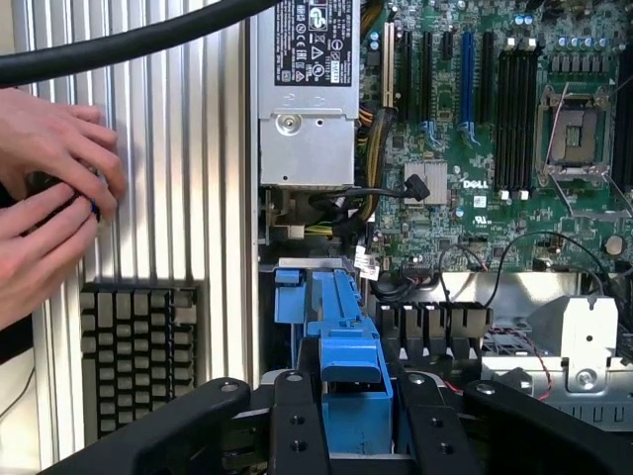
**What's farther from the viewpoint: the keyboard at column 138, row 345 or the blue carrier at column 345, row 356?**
the keyboard

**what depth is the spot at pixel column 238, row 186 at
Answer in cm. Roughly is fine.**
about 43cm

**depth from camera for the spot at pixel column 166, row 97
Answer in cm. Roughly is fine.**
about 42cm

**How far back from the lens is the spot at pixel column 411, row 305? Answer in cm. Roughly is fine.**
about 36cm

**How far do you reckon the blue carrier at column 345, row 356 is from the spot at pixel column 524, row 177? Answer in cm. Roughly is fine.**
about 37cm

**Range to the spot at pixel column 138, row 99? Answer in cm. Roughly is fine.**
about 42cm

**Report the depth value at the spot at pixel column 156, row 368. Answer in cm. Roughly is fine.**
about 41cm

